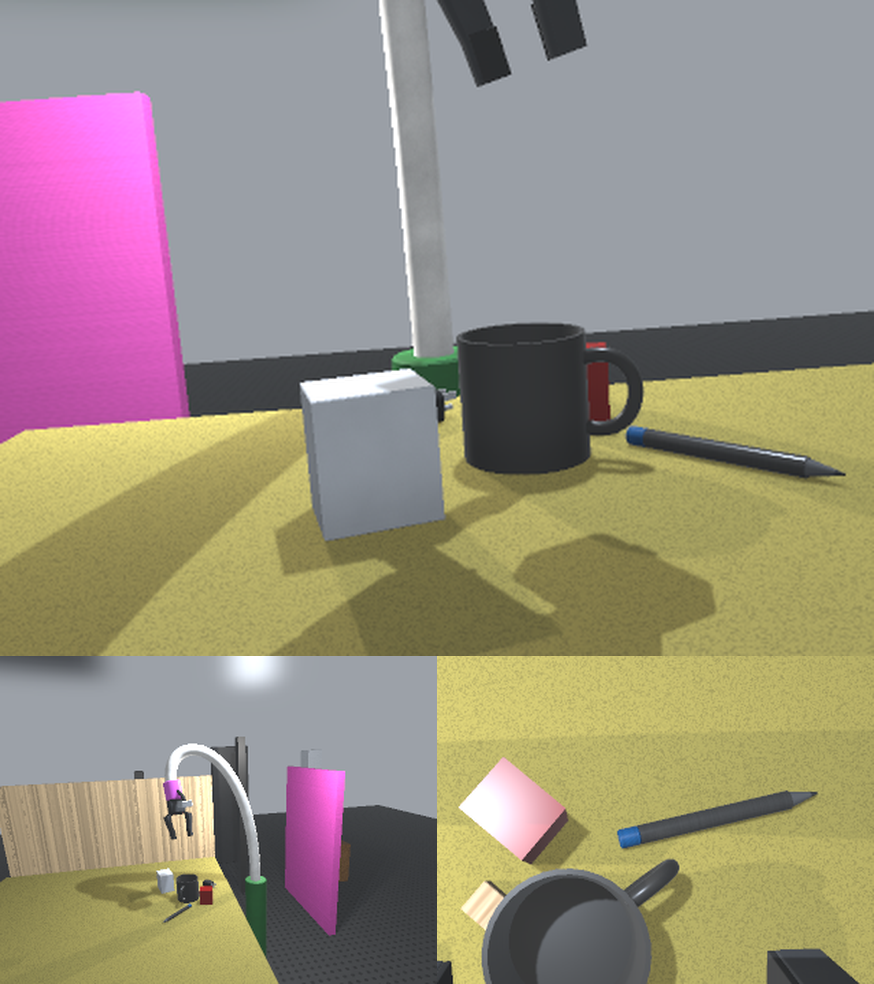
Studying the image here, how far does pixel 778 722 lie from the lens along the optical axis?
397 mm

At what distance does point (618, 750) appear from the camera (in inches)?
14.93

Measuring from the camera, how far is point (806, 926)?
381mm

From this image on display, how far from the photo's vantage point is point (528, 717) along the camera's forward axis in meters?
0.374

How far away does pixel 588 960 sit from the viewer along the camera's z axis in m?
0.355

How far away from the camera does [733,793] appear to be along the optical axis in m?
0.386
